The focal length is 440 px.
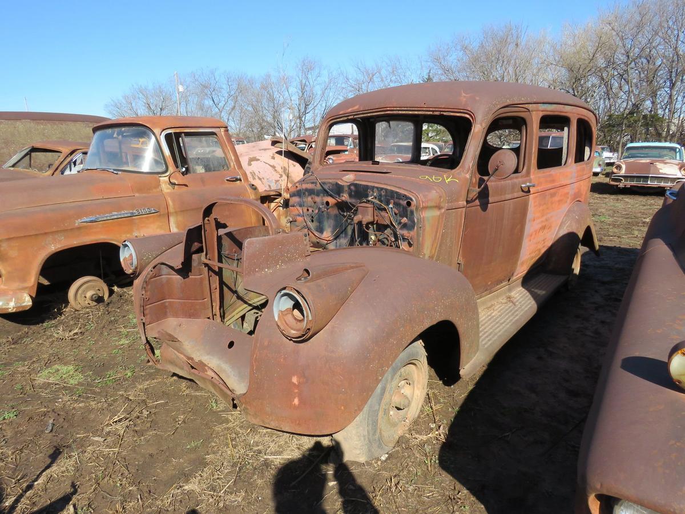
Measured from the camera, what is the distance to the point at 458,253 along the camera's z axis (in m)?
3.22

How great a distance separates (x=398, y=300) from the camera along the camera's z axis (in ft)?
7.21

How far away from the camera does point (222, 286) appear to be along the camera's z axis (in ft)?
10.4

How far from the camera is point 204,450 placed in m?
2.62

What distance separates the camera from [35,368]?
3.67 metres

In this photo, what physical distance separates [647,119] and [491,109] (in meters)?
29.3

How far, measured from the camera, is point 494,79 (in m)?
25.3

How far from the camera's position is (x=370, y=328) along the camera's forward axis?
204 centimetres

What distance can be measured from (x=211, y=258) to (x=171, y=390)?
111 cm

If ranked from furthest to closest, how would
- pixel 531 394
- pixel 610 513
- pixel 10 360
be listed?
pixel 10 360 → pixel 531 394 → pixel 610 513

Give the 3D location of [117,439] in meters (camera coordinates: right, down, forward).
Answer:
(-1.41, 1.14, 2.74)

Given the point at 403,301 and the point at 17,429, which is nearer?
the point at 403,301

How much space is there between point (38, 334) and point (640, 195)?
15.9 m

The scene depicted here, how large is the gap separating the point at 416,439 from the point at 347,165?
213cm

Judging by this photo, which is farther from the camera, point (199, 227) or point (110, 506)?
point (199, 227)

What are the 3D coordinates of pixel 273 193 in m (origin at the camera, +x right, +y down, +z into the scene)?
(-0.95, -0.88, 6.03)

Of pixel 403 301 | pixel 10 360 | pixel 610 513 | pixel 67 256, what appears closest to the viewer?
pixel 610 513

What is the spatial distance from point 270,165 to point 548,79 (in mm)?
25637

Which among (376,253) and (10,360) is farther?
(10,360)

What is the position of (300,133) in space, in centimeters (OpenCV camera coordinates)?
(-176, -515, 1830)

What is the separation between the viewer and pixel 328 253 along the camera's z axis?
278cm

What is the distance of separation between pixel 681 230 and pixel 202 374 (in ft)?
10.0

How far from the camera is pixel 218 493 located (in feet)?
7.54
